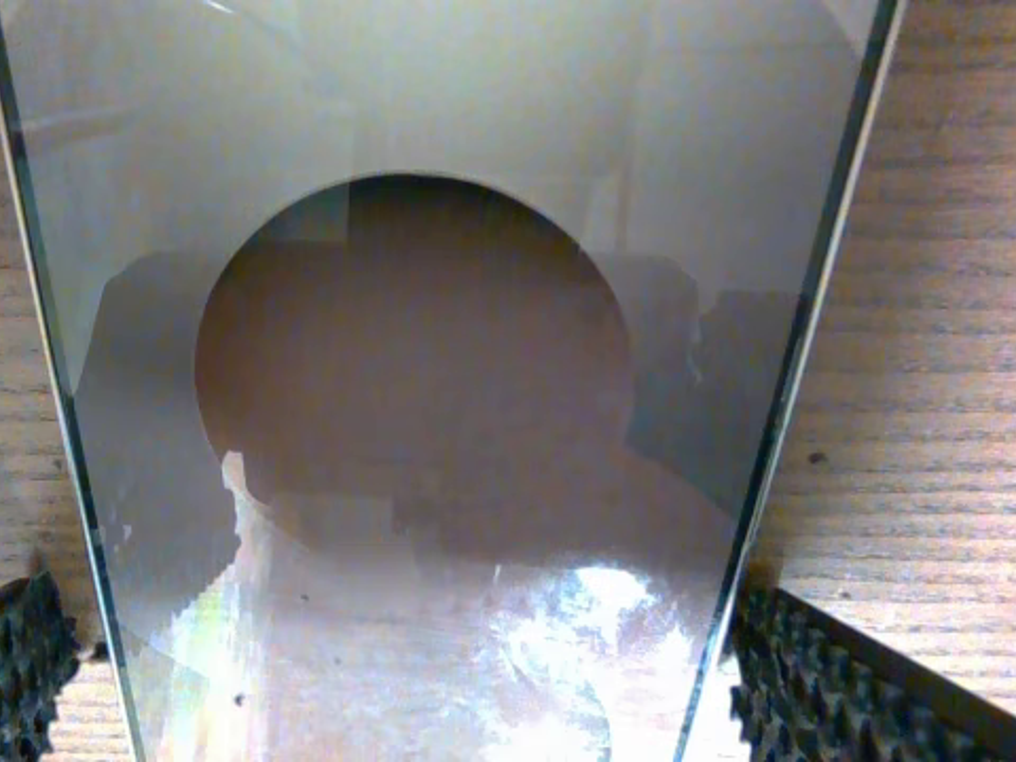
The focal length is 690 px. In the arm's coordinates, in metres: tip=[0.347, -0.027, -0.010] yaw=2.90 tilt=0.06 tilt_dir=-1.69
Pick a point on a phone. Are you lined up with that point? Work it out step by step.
Phone: pixel (432, 426)
Going straight down, the gripper lands at: (409, 624)
Error right in the picture: about 0.002 m
Error up in the picture: about 0.032 m
Picture right, in the arm's axes = (cos(yaw), sin(yaw)) = (cos(2.90), sin(2.90)) = (-0.971, 0.239)
Picture up, in the arm's axes = (-sin(yaw), cos(yaw)) = (-0.239, -0.971)
Move = error right * picture right + error up * picture up = 0.002 * (-0.971, 0.239) + 0.032 * (-0.239, -0.971) = (-0.010, -0.031) m
Goal = tip + move = (0.347, -0.027) + (-0.010, -0.031) = (0.337, -0.058) m
Length of the move = sqrt((-0.010)^2 + (-0.031)^2) = 0.033 m
Lined up (within 0.02 m)? 0.033 >= 0.02, so no
